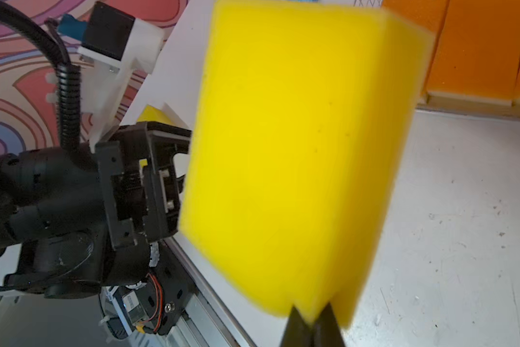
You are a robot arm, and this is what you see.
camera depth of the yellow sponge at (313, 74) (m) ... 0.081
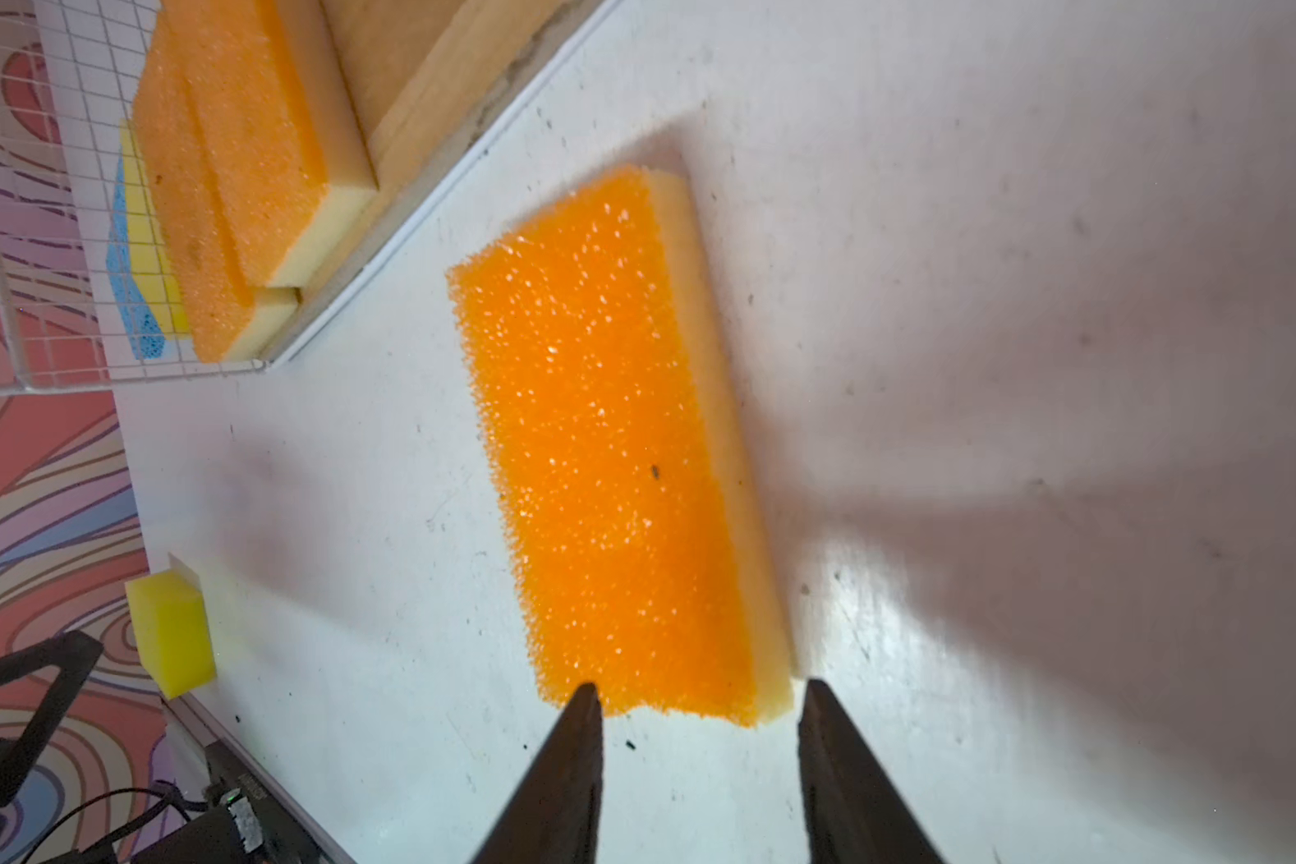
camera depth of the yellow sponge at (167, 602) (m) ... 0.430
